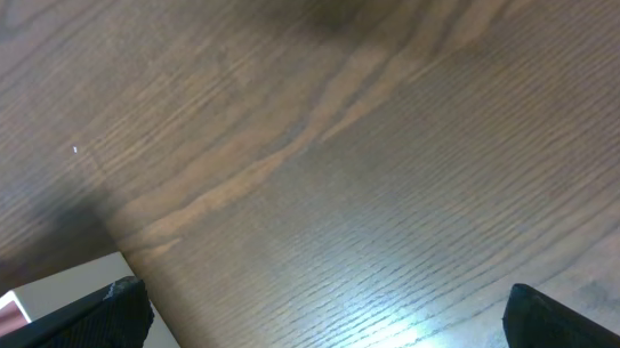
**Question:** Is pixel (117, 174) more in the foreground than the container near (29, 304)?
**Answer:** No

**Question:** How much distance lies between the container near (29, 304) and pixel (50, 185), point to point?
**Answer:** 134 millimeters

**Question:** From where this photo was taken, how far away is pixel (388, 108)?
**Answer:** 263 millimeters

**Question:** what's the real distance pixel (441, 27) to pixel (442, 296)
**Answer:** 189 millimeters

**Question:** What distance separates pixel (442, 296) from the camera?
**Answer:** 261 millimeters

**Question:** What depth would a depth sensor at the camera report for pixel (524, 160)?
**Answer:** 245 millimeters

